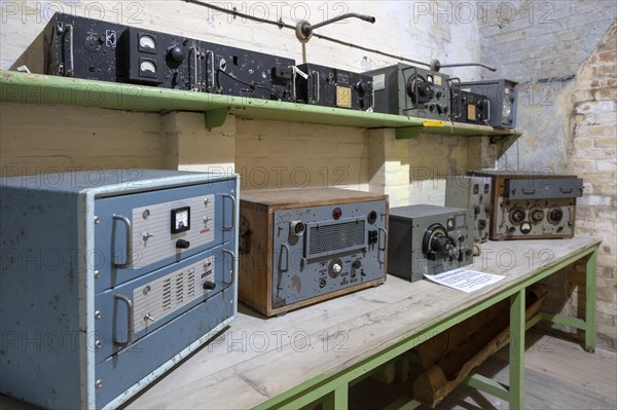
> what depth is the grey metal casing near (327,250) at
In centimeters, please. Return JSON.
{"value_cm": 194}
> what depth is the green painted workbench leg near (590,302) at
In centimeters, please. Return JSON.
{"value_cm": 324}
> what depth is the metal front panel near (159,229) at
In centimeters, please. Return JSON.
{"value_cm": 138}
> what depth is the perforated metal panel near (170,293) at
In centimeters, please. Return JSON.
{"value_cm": 143}
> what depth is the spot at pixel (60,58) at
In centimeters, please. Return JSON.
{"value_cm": 154}
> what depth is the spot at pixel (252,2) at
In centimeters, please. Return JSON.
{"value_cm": 236}
